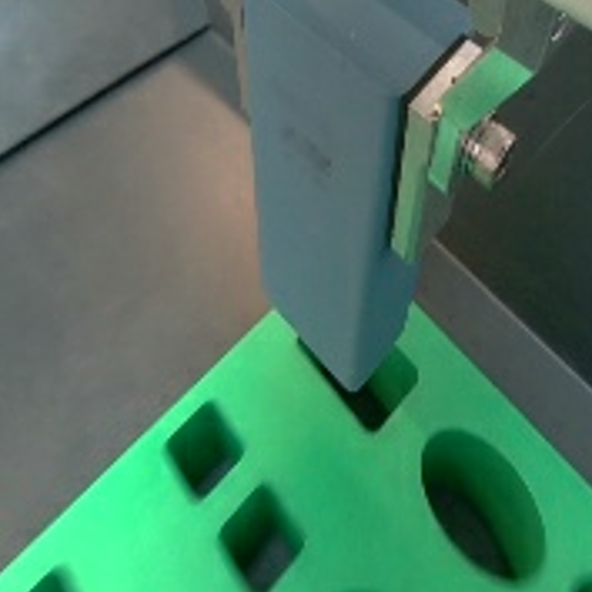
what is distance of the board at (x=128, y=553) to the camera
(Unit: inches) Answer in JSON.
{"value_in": 8.3}
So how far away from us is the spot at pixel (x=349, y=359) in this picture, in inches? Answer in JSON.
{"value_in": 6.8}
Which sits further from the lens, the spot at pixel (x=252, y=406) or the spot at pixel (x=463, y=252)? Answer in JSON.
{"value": "spot at pixel (x=463, y=252)"}
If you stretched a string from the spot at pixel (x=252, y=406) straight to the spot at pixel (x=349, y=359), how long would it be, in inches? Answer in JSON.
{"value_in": 3.1}
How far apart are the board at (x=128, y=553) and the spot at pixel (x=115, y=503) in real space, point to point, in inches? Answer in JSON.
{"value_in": 0.7}
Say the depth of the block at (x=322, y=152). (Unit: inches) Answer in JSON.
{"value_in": 5.1}
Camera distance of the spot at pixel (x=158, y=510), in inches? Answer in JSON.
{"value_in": 8.6}
